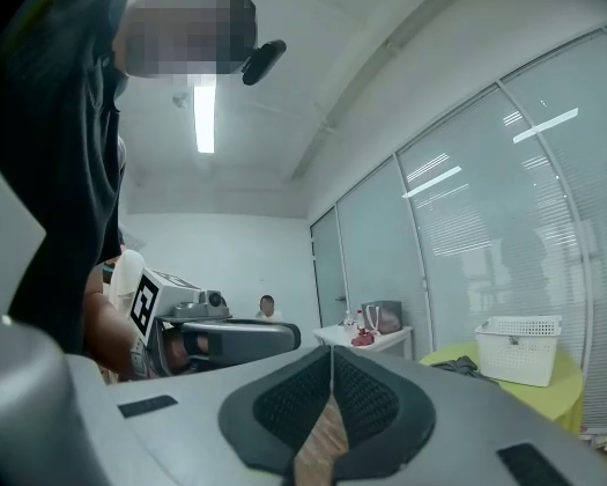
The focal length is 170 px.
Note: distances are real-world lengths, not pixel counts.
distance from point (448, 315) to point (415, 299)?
Straight line: 0.30 m.
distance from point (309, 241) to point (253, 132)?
Straight line: 1.97 m.
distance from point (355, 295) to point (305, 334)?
Straight line: 1.29 m.
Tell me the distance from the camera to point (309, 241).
3.13 m or so.
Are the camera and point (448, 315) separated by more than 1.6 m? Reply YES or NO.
NO
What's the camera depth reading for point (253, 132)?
Roughly 2.41 m from the viewpoint.
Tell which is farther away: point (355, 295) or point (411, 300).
That's point (355, 295).
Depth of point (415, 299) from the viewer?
Looks like 1.21 m.
